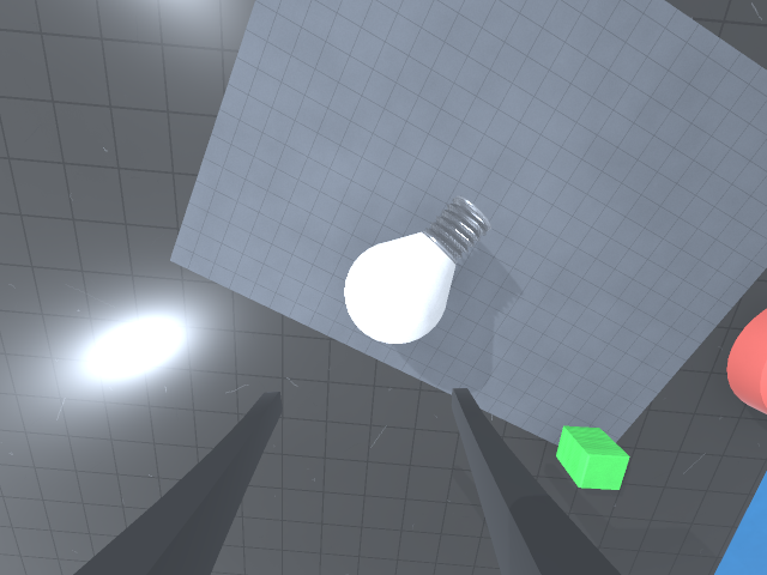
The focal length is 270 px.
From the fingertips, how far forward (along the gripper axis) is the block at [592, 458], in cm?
Along the tool axis, the block at [592, 458] sits beyond the tool tip by 6 cm.
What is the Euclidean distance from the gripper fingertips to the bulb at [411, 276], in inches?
The separation between the fingertips and the bulb at [411, 276] measures 2 in.
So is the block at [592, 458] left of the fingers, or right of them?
The block at [592, 458] is positioned to the gripper's right.
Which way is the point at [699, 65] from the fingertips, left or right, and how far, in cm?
The lateral offset of the point at [699, 65] from the gripper fingertips is 18 cm right.
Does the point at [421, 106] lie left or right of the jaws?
The point at [421, 106] lies to the gripper's right.
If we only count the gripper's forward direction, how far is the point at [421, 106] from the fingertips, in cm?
Looking down the gripper's axis, the fingertips are behind the point at [421, 106] by 10 cm.
